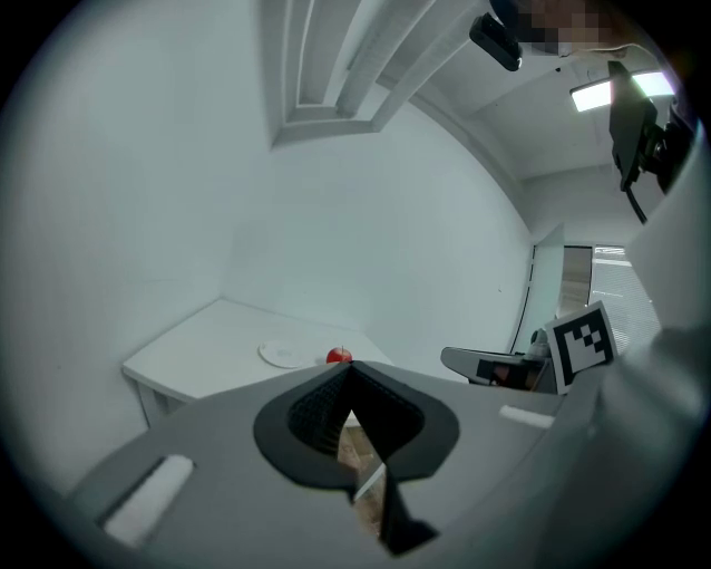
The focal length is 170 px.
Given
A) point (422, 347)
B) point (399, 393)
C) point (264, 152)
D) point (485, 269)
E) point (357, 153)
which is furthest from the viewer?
point (485, 269)

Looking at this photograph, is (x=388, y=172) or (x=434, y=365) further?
(x=434, y=365)

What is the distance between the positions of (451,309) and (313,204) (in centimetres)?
120.8

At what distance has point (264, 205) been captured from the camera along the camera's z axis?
703 mm

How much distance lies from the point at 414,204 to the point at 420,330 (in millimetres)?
847

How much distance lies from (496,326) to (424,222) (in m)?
1.530

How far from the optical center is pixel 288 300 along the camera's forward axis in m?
0.796

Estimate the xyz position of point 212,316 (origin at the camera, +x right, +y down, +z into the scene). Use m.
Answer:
(-0.525, 0.118, 0.503)

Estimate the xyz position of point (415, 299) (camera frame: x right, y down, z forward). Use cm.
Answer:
(38.8, 9.9, 105.9)

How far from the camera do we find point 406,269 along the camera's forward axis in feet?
3.308

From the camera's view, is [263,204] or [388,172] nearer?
[263,204]

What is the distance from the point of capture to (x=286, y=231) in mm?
756

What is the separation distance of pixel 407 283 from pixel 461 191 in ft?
3.056

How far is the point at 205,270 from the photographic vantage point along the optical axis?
0.490 meters

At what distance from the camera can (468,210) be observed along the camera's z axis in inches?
46.06

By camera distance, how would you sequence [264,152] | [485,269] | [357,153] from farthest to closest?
1. [485,269]
2. [357,153]
3. [264,152]

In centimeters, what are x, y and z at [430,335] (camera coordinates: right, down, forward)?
(55.4, 37.6, 115.3)

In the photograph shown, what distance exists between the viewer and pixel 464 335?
1.313 m

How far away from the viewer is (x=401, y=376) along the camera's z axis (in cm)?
8.6

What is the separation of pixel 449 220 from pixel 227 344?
1.422m

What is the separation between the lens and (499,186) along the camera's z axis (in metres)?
1.352

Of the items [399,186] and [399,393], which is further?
[399,186]

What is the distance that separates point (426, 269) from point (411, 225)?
300 millimetres
